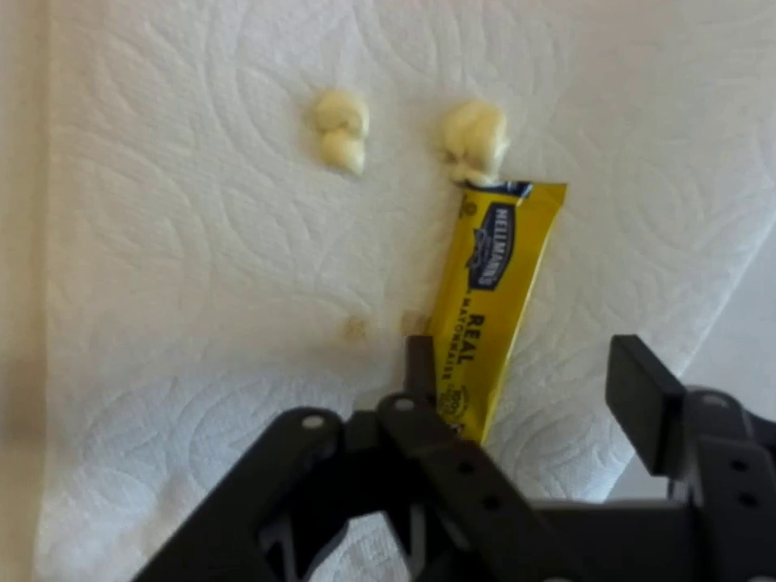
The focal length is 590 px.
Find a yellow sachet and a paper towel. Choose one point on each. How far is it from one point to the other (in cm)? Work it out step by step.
Yellow sachet: at (493, 310), depth ≈ 15.3 cm
Paper towel: at (221, 267), depth ≈ 14.4 cm
Gap across the image ≈ 6.8 cm
Depth gap = 15.3 - 14.4 = 0.9 cm
Straight-line distance = √(gap across the image² + depth gap²) = √(6.8² + 0.9²) = 6.9 cm
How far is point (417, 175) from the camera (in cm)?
13.7
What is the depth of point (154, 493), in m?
0.170
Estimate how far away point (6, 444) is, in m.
0.155
